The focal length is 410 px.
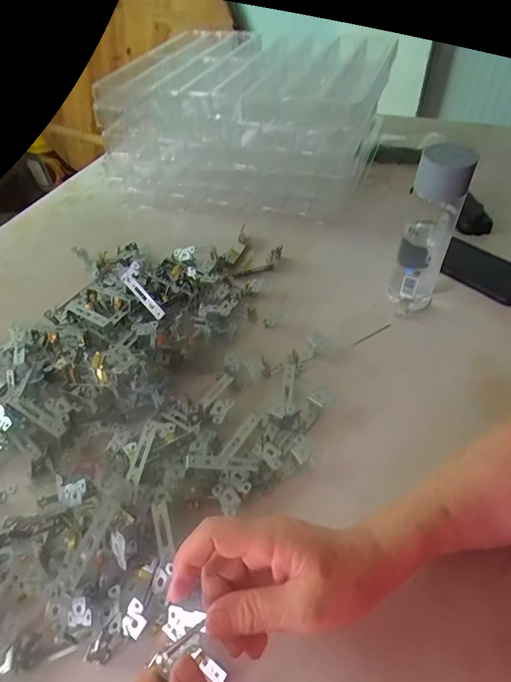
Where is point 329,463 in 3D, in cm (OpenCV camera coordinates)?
(7.7, 12.7, 42.9)

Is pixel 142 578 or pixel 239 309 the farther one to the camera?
pixel 239 309

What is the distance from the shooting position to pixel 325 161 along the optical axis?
0.62 metres

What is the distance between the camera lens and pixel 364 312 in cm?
55.7

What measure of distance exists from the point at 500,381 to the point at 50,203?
830 millimetres

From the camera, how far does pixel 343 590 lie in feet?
0.87

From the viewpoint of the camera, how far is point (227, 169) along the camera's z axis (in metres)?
0.66

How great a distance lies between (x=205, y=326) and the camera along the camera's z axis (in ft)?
1.74

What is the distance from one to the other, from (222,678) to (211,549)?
0.401ft

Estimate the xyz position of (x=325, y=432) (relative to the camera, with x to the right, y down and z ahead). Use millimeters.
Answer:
(77, 101, 454)

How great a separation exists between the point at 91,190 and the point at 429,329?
2.300ft

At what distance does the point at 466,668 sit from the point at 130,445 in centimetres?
33.9

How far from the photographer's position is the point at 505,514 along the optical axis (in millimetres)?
319

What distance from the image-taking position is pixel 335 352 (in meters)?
0.51

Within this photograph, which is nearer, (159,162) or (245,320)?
(245,320)

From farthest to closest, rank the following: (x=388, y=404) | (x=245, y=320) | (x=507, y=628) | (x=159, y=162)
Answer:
(x=159, y=162) > (x=245, y=320) > (x=388, y=404) > (x=507, y=628)

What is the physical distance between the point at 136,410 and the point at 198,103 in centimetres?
43.7

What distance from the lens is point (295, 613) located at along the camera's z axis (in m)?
0.25

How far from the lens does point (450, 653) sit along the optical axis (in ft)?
1.03

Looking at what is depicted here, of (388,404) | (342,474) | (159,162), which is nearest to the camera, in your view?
(342,474)

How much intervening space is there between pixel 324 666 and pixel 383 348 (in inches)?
13.04

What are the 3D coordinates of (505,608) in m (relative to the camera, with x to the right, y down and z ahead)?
(0.200, 0.214, 0.329)

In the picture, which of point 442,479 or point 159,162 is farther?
point 159,162
